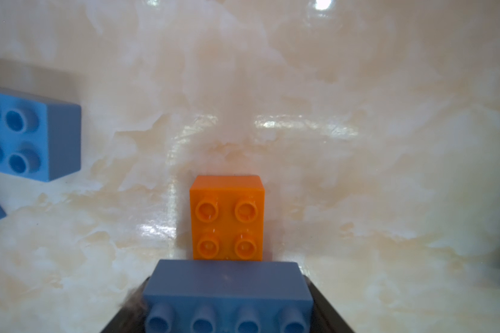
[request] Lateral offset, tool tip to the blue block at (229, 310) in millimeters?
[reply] Right: 3 mm
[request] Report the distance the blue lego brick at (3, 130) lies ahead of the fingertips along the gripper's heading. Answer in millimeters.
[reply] 14 mm
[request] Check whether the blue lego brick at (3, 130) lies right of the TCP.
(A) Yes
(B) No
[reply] (B)
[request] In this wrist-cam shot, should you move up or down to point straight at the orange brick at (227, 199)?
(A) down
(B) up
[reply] (B)
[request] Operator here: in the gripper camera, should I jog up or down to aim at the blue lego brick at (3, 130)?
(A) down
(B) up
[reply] (B)
